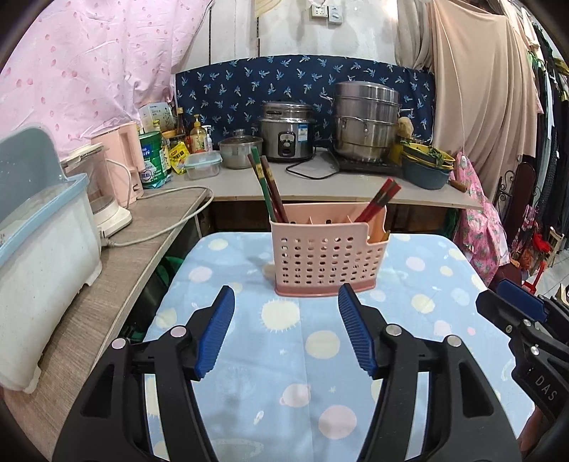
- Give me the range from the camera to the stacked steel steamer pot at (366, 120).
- I'd estimate 68.9 centimeters.
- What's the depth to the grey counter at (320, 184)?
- About 70.9 centimeters.
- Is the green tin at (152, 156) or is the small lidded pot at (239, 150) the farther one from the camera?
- The farther one is the small lidded pot.
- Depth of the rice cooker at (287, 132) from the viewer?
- About 81.8 centimeters from the camera.
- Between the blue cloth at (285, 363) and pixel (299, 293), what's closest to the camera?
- The blue cloth at (285, 363) is closer to the camera.
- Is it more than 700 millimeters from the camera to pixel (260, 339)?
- no
